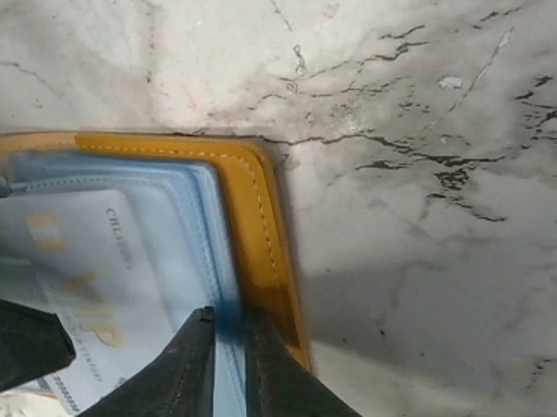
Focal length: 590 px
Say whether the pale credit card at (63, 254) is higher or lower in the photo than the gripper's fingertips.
higher
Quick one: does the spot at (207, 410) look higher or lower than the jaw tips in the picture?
lower
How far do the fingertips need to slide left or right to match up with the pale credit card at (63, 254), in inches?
left 1.9 inches
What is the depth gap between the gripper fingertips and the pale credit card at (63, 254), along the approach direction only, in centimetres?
2.4 centimetres
